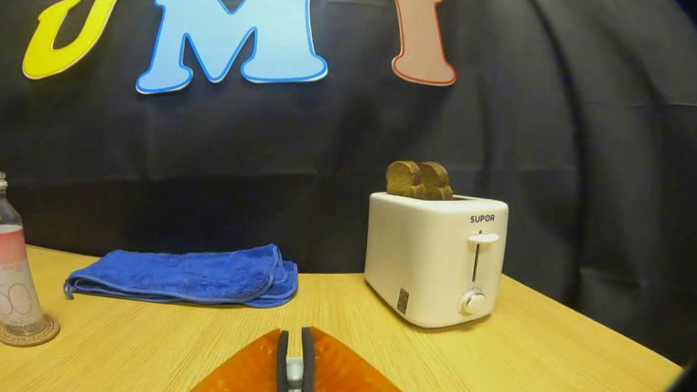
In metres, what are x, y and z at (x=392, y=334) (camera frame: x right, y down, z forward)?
(0.058, 0.182, 0.320)

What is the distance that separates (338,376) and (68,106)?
2.254ft

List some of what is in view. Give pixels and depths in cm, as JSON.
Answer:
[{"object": "folded blue towel", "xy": [181, 278], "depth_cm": 37.5}, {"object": "white toaster", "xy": [438, 258], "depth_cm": 31.0}]

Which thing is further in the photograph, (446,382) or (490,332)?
(490,332)

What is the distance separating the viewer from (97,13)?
14.60 inches

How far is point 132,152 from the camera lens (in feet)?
1.447

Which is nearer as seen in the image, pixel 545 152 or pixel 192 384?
pixel 192 384

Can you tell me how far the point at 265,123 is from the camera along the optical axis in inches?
19.04

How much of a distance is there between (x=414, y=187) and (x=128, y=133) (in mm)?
497

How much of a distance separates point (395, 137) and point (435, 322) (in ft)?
1.180

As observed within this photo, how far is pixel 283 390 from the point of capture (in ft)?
0.273

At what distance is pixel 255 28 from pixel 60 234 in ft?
2.098

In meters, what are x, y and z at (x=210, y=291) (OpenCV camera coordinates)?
(-0.182, 0.149, 0.363)

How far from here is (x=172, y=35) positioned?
0.430m

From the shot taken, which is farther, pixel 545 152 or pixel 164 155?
pixel 545 152

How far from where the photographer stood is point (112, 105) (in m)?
0.418

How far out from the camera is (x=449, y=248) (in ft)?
1.004

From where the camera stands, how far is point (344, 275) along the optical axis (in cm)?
53.6
